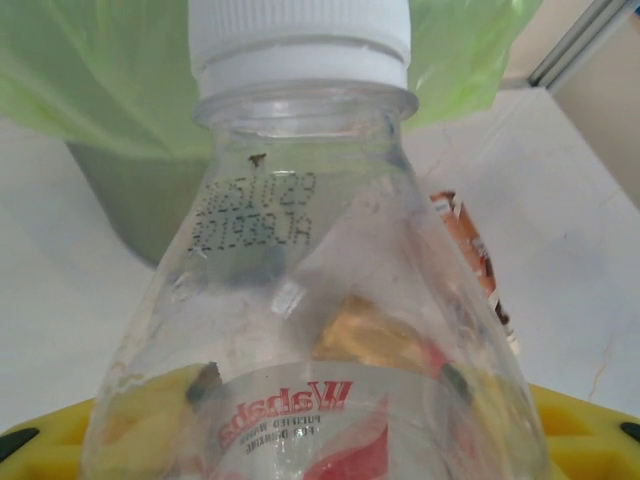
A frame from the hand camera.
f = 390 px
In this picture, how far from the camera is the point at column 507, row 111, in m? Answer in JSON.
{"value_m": 0.572}
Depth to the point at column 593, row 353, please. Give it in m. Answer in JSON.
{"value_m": 0.407}
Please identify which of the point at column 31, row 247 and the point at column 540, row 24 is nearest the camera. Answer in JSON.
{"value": "point at column 31, row 247"}
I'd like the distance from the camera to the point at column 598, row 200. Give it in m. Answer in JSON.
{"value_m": 0.527}
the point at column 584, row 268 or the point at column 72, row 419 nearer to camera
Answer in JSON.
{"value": "point at column 72, row 419"}
